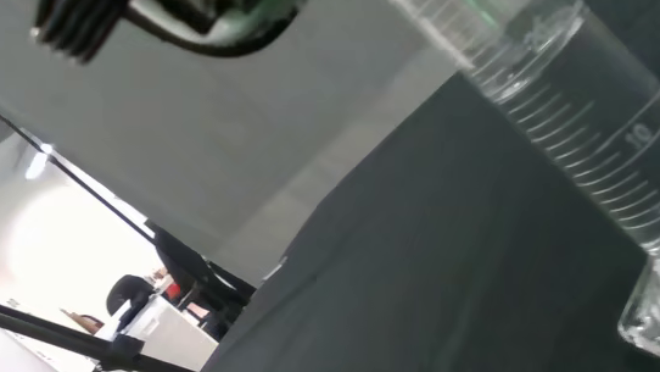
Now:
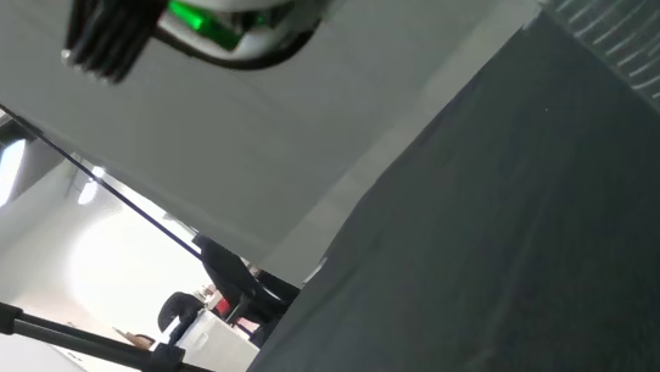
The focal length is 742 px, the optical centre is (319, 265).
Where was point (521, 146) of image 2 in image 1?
[478, 178]
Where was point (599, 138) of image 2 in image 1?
[548, 185]
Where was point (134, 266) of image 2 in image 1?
[82, 245]
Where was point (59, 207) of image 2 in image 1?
[5, 181]
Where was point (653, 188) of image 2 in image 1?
[590, 244]
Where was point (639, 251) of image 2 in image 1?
[576, 302]
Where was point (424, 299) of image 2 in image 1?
[385, 316]
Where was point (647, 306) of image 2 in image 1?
[579, 353]
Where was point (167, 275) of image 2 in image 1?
[116, 256]
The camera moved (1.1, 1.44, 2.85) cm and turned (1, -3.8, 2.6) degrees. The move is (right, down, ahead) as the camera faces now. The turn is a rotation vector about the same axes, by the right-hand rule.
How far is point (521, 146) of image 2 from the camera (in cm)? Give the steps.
Same point in image 1: (478, 178)
Lens distortion: small
Without the rotation = (478, 178) rotated by (-1, 3.8, -2.6) degrees = (526, 181)
Parallax in y = 181 - 146 = 35 px
Pixels from centre = 181 - 265 = -84 px
Depth = (focal length * move down - pixels from centre * move ahead) / parallax = (742 * 1.44 - (-84) * 2.85) / 35 = (1068.48 - (-239.4)) / 35 = 1307.88 / 35 = 37.4 cm
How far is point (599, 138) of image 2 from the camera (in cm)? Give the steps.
Same point in image 1: (548, 185)
Lens distortion: small
Without the rotation = (548, 185) rotated by (-1, 3.8, -2.6) degrees = (599, 185)
Parallax in y = 185 - 138 = 47 px
Pixels from centre = 185 - 265 = -80 px
Depth = (focal length * move down - pixels from centre * move ahead) / parallax = (742 * 1.44 - (-80) * 2.85) / 47 = (1068.48 - (-228)) / 47 = 1296.48 / 47 = 27.6 cm
